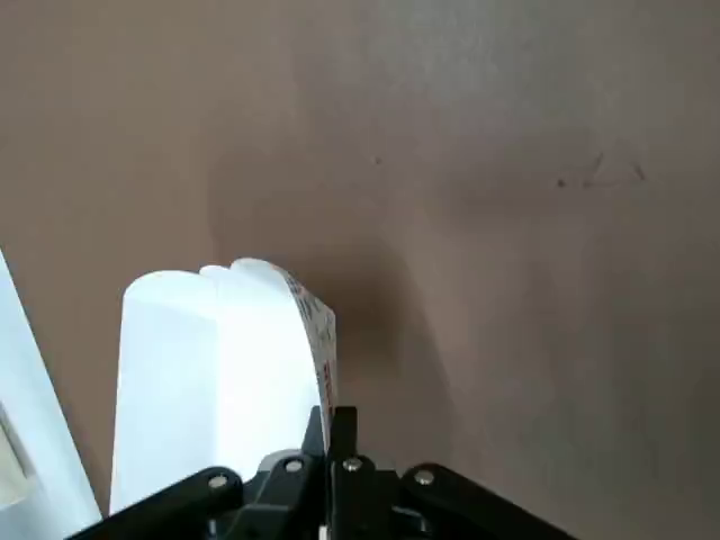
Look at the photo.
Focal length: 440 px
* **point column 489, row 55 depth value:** 0.179 m
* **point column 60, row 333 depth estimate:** 0.328 m
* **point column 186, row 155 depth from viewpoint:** 0.247 m
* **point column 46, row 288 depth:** 0.322 m
